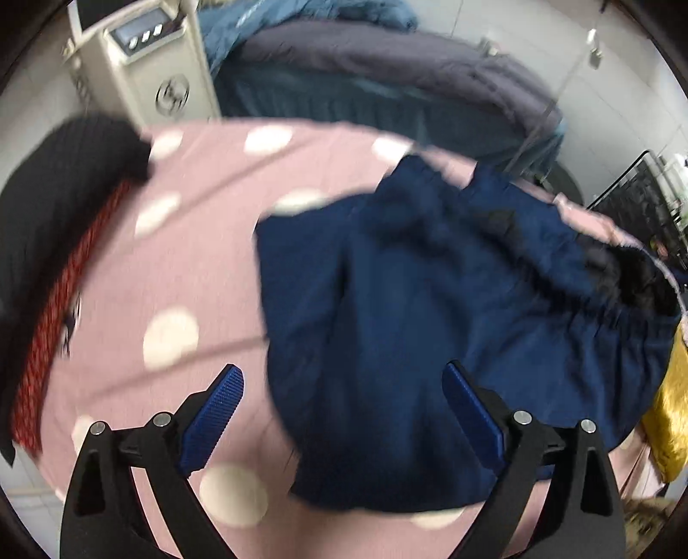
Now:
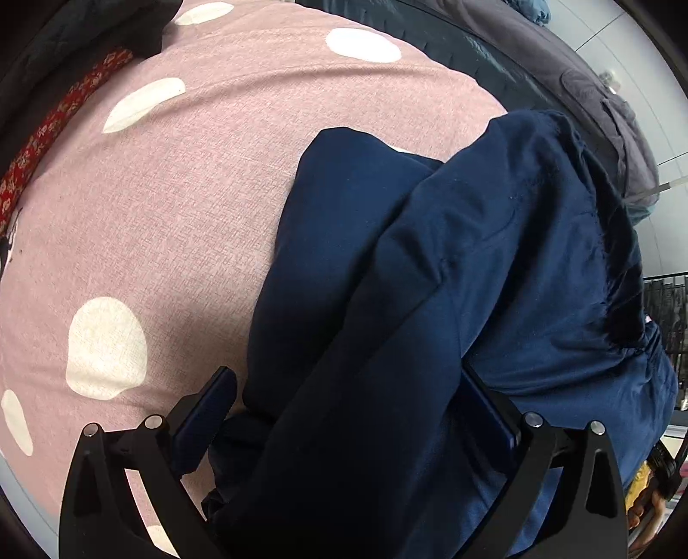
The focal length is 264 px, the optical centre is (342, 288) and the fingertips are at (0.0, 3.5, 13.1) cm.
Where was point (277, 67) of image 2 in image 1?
[224, 173]
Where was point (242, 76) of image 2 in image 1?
[206, 185]
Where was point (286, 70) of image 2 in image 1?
[230, 173]
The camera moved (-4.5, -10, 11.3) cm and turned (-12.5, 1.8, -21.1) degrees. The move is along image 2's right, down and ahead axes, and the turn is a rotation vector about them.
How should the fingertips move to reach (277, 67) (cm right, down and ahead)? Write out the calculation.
Match in image 1: (224, 173)
Lens distortion: too large to triangulate
Depth by eye ≈ 14.4 cm
Right of the camera ≈ -4.9 cm
Down from the camera ≈ -16.8 cm
From the fingertips = (right, down, depth) - fingertips = (-4.9, -16.8, 14.4) - (0.0, 3.5, 13.1) = (-4.9, -20.3, 1.3) cm
Between the fingers? no
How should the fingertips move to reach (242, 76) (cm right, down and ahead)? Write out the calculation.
Match in image 1: (206, 185)
Lens distortion: too large to triangulate
Depth by eye ≈ 13.8 cm
Right of the camera ≈ -7.4 cm
Down from the camera ≈ -15.7 cm
From the fingertips = (right, down, depth) - fingertips = (-7.4, -15.7, 13.8) - (0.0, 3.5, 13.1) = (-7.4, -19.2, 0.7) cm
Between the fingers? no
